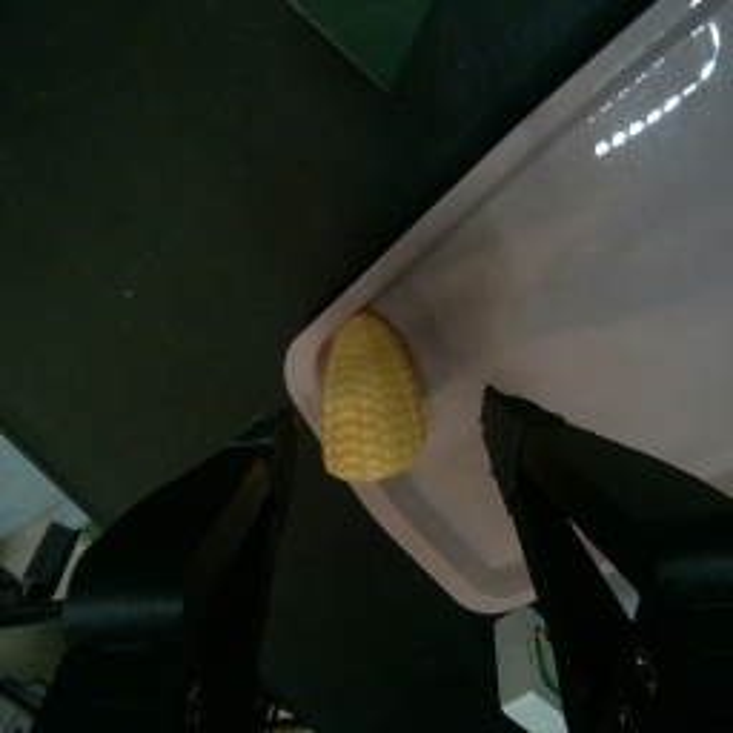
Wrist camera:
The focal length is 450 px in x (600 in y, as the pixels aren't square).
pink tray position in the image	x=617, y=259
